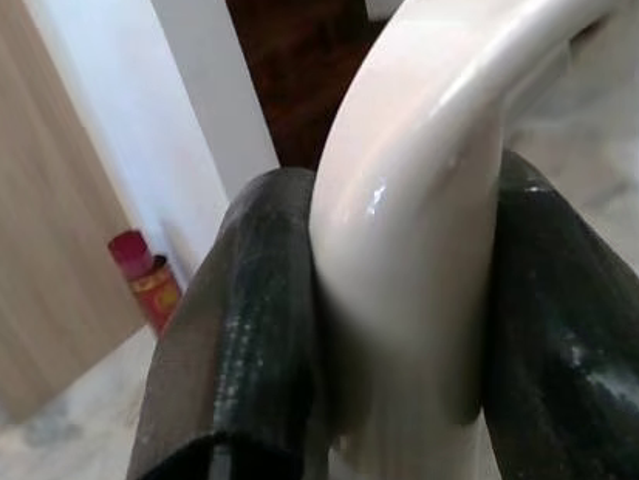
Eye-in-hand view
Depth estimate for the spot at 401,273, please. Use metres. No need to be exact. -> approximately 0.06 metres
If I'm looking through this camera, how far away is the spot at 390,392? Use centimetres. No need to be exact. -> approximately 7 centimetres
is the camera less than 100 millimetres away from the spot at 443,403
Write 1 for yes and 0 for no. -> 1
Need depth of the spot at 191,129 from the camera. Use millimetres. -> approximately 1038 millimetres
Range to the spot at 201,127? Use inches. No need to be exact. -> approximately 40 inches
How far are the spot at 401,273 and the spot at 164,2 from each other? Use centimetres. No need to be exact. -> approximately 98 centimetres
